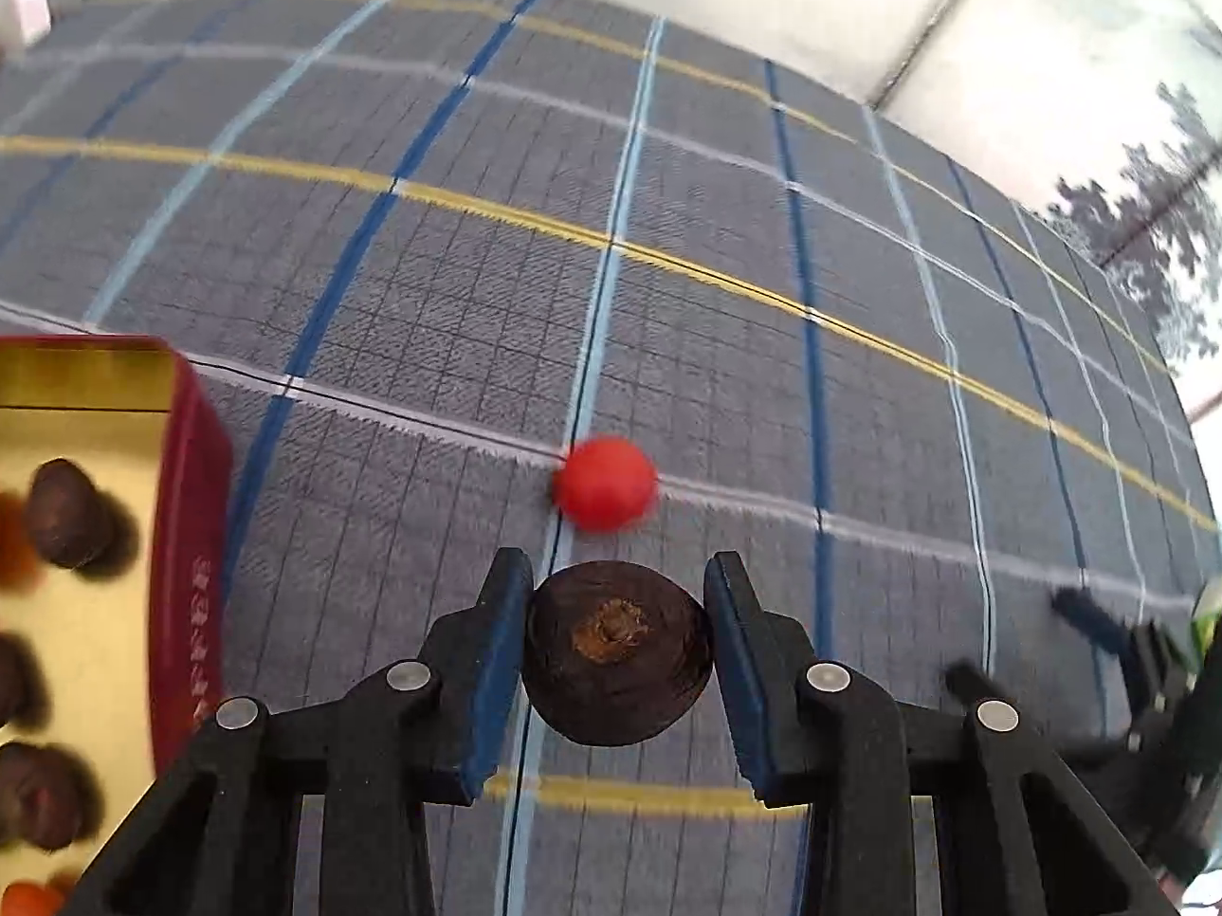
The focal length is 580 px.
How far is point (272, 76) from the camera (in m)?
0.254
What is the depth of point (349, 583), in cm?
15.9
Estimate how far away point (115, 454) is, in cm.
14.5
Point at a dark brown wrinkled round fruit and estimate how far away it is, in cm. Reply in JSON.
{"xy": [620, 642], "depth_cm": 9.8}
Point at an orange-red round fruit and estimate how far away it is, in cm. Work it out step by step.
Location: (604, 488)
Edges: (569, 519), (639, 449)
Apparent span = √((639 − 569)² + (519 − 449)²) = 99 px
Actual span ≈ 3.1 cm
Depth = focal length × actual span ÷ apparent span = 580 × 3.1 ÷ 99 = 18.2 cm
